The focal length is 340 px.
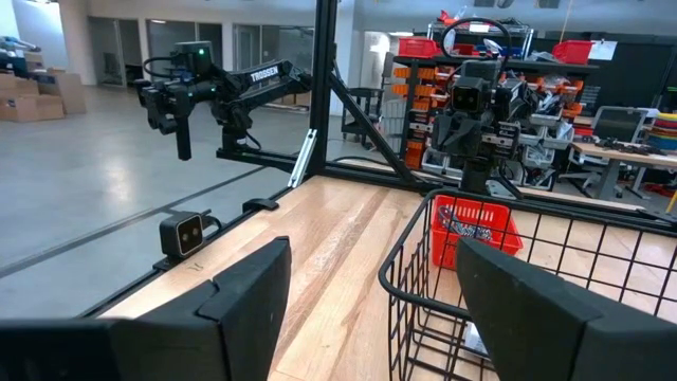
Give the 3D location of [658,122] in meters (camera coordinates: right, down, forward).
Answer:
(2.050, -0.448, 2.170)

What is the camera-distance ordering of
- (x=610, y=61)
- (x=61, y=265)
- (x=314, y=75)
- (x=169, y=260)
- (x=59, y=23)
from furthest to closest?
(x=59, y=23) → (x=610, y=61) → (x=61, y=265) → (x=314, y=75) → (x=169, y=260)

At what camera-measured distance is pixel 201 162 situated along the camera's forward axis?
3.517 m

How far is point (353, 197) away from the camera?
695 millimetres

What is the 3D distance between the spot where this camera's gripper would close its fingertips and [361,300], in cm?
29.6

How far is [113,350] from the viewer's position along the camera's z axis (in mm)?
35

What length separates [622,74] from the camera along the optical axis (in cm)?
384.4

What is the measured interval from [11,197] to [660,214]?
3.422 meters

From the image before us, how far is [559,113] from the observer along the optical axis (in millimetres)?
2011

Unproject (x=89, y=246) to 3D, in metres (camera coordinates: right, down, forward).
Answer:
(-1.410, 0.305, 1.905)

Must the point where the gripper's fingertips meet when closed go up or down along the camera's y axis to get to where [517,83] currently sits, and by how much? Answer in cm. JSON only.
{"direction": "up", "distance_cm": 26.4}

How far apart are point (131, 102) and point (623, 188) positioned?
22.562 feet

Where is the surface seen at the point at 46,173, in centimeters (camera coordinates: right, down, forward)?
(-247.6, -15.9, 284.7)

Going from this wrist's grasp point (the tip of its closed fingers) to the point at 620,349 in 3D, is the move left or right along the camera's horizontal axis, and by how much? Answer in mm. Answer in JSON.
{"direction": "right", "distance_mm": 31}

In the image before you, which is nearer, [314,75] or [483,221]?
[483,221]

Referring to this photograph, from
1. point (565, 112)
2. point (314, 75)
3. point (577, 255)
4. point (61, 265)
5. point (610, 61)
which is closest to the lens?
point (577, 255)

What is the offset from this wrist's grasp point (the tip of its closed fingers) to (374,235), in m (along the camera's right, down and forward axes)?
(0.046, 0.051, 0.435)

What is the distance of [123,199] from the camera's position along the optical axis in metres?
2.505

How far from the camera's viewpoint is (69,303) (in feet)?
4.869

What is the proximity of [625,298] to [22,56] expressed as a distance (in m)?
5.865

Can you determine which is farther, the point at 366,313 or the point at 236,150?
the point at 236,150

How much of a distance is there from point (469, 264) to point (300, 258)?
0.383 metres

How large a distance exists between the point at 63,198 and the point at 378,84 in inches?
152.28

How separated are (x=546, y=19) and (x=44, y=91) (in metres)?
6.329

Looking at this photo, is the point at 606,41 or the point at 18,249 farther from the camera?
the point at 606,41

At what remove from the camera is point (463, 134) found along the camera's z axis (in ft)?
1.778

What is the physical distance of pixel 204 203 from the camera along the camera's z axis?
2.573 metres
